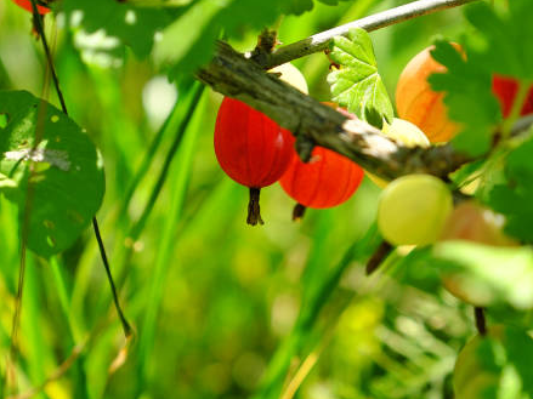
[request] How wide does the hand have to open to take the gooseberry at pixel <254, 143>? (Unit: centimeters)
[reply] 1.4 centimeters
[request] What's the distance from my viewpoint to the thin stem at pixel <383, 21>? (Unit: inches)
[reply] 6.5 inches
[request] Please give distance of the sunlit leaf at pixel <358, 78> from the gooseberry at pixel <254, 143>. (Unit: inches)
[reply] 0.8 inches
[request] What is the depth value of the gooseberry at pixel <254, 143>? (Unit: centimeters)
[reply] 16.2 centimeters
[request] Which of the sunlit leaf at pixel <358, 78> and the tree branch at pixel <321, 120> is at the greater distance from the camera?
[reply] the sunlit leaf
